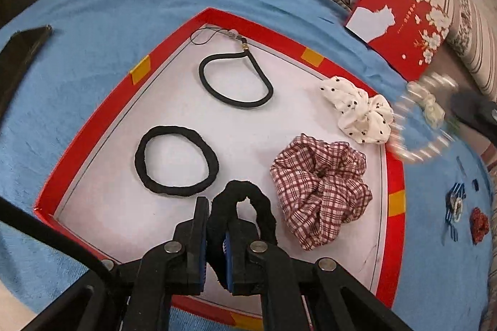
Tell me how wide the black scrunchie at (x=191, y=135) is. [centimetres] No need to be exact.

6 cm

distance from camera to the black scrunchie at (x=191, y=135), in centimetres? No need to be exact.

16 cm

